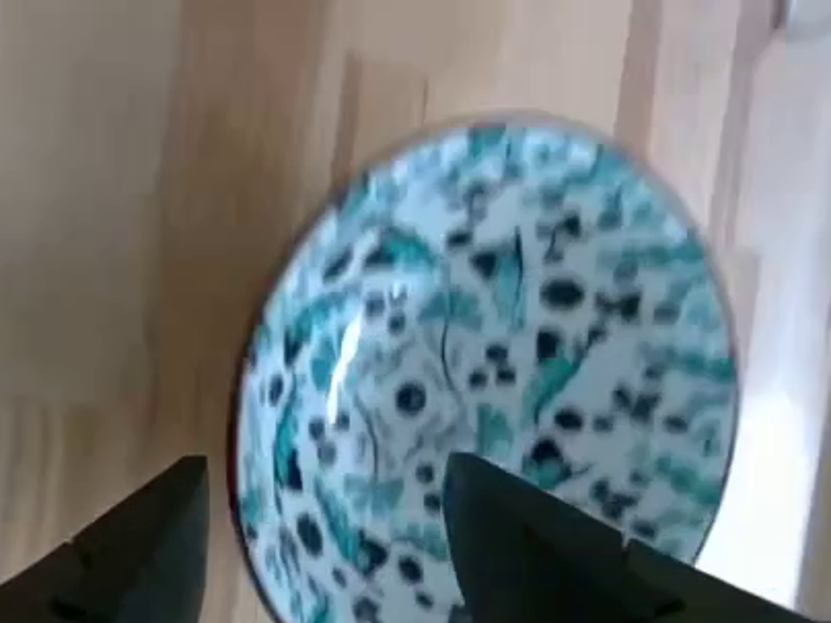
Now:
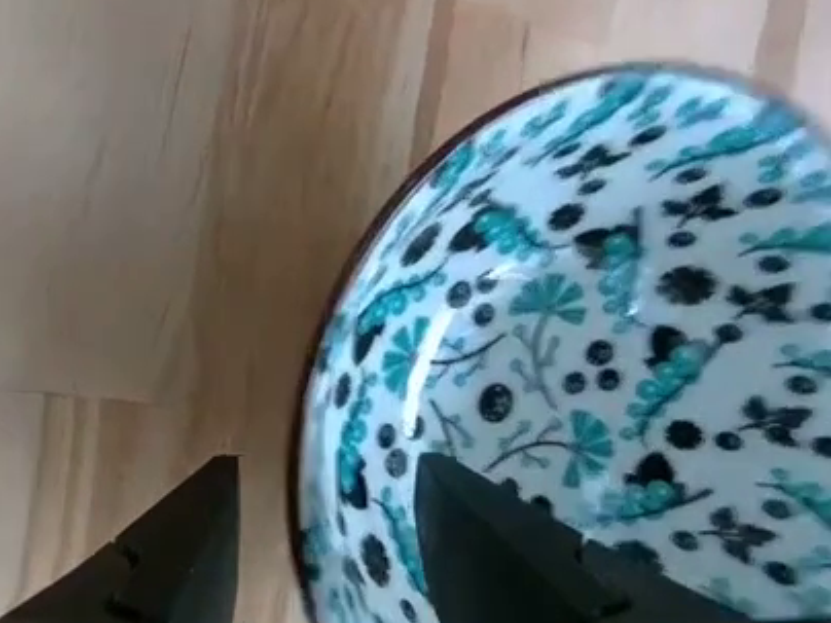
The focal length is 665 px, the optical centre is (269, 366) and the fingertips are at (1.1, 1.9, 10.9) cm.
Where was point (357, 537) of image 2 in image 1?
[293, 516]
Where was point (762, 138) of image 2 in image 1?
[600, 176]
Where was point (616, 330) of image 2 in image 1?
[508, 333]
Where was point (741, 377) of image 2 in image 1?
[609, 370]
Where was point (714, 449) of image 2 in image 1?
[591, 431]
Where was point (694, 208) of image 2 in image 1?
[560, 232]
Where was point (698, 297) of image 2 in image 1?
[571, 304]
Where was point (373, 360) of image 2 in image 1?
[302, 364]
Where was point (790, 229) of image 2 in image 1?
[632, 248]
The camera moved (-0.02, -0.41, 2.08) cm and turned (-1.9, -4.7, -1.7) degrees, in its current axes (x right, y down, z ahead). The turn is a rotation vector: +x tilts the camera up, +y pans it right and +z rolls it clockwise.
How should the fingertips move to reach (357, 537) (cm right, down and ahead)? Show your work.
Match in image 1: (293, 516)
Lens distortion: small
Corrected for the turn = (293, 516) rotated by (1.9, 4.7, 1.7) degrees = (343, 495)
Parallax in y = 495 - 537 = -42 px
Pixels from centre = 495 - 366 = 129 px
Depth = (focal length × move down - pixels from centre × move ahead) / parallax = (665 × (-0.41) - 129 × 2.08) / (-42) = (-272.65 - 268.32) / (-42) = -540.97 / (-42) = 12.9 cm
Right of the camera = (x - centre x) × depth / focal length = (357 - 269) × 12.9 / 665 = 1.7 cm
Down from the camera = (y - centre y) × depth / focal length = (537 - 366) × 12.9 / 665 = 3.3 cm
Offset = (right, down, depth) - fingertips = (1.7, 3.3, 12.9) - (1.1, 1.9, 10.9) = (0.6, 1.4, 2.0) cm
Is that point where the fingertips would close? no
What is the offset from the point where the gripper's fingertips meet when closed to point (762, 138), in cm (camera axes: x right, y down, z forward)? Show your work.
Match in image 1: (600, 176)
Lens distortion: small
Corrected for the turn = (600, 176) rotated by (1.9, 4.7, 1.7) degrees = (681, 154)
Parallax in x = 681 - 762 = -81 px
Pixels from centre = 681 - 269 = 412 px
Depth = (focal length × move right - pixels from centre × move ahead) / parallax = (665 × (-0.02) - 412 × 2.08) / (-81) = (-13.3 - 856.96) / (-81) = -870.26 / (-81) = 10.7 cm
Right of the camera = (x - centre x) × depth / focal length = (762 - 269) × 10.7 / 665 = 7.9 cm
Down from the camera = (y - centre y) × depth / focal length = (138 - 366) × 10.7 / 665 = -3.7 cm
Offset = (right, down, depth) - fingertips = (7.9, -3.7, 10.7) - (1.1, 1.9, 10.9) = (6.8, -5.6, -0.2) cm
Is that point where the fingertips would close? no
